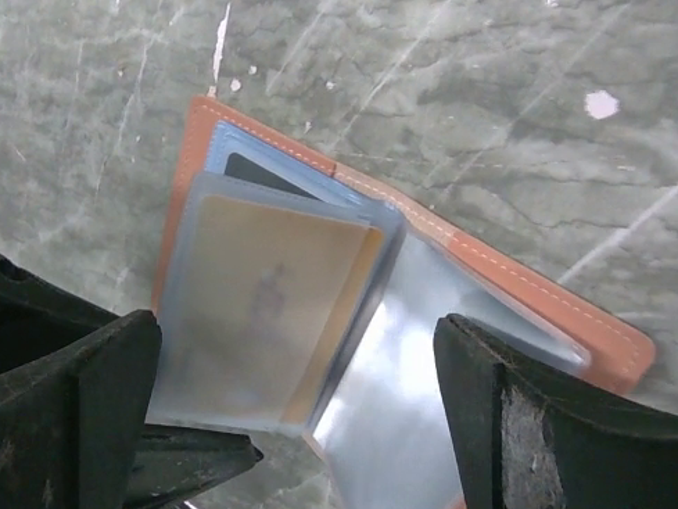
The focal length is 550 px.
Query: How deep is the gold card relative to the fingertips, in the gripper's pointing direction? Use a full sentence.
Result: The along-axis distance from the fingertips to the gold card works out to 1.7 centimetres.
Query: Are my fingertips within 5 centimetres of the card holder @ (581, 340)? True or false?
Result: False.
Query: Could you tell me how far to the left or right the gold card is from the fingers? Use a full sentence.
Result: The side offset from the fingertips to the gold card works out to 1.0 centimetres to the left.
